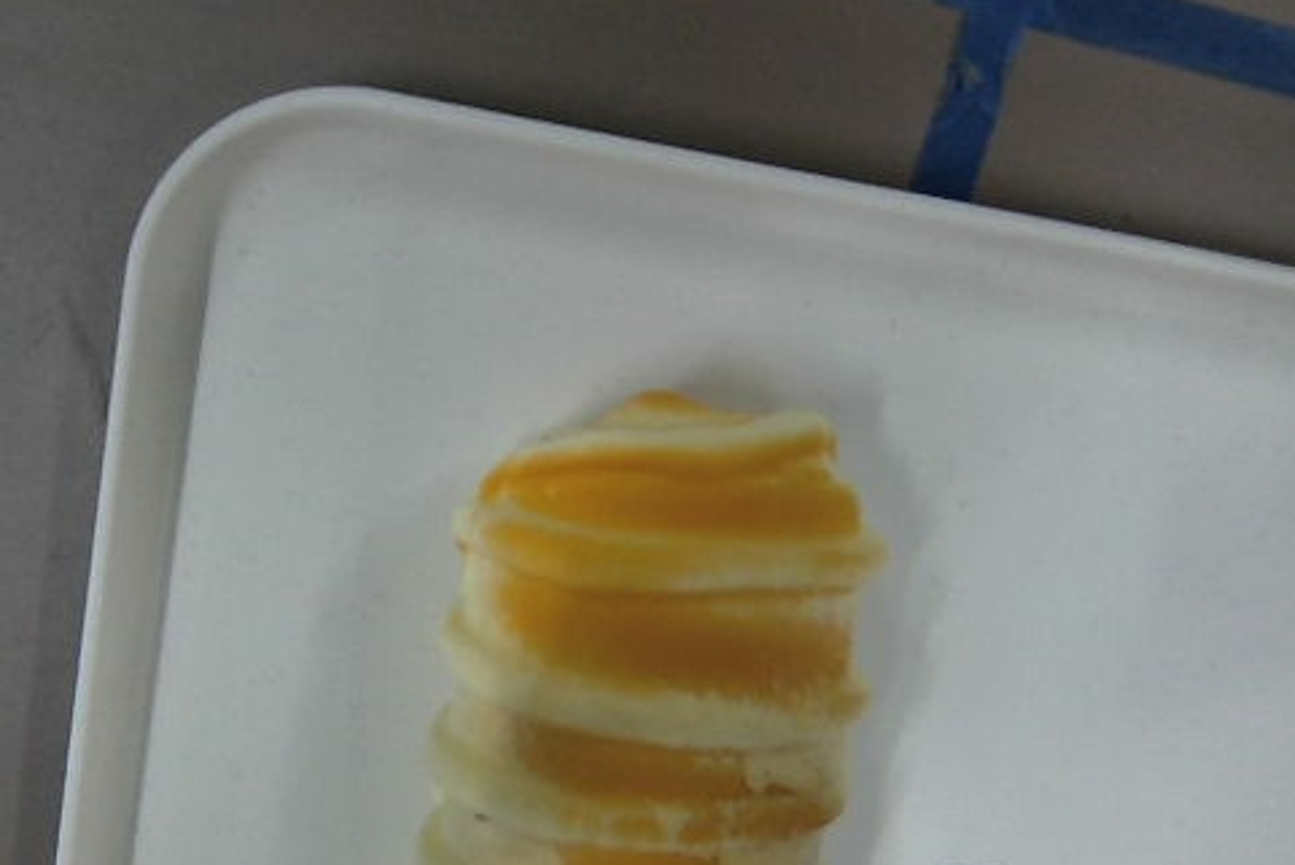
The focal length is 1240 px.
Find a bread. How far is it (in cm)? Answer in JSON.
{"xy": [650, 712], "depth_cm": 17.2}
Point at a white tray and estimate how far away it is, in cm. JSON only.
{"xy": [1142, 629], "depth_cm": 21.1}
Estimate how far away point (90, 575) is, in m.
0.204
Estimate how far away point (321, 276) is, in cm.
20.4
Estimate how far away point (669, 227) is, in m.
0.199
